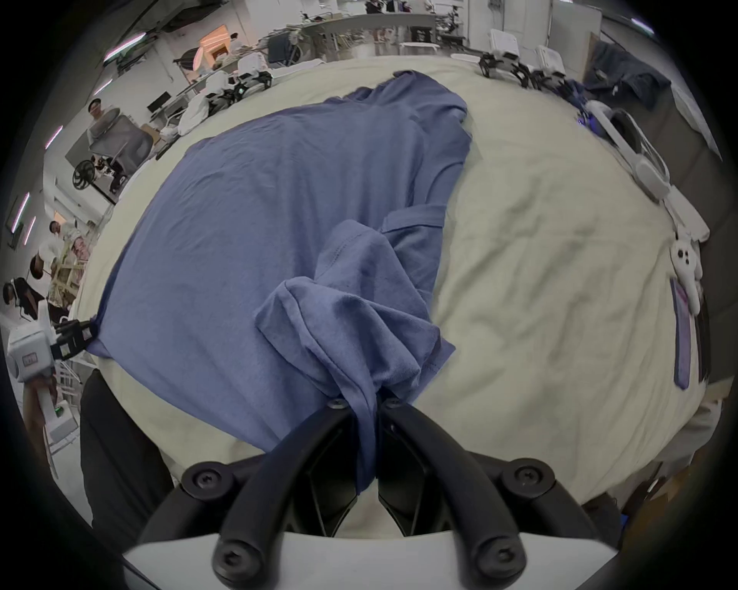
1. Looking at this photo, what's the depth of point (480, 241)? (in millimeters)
151
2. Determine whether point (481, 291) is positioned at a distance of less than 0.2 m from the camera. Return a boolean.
True
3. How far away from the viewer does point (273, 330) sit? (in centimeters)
12.0
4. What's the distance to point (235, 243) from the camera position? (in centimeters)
17.5
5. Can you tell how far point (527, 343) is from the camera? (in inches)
4.7
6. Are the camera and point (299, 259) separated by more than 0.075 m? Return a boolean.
True
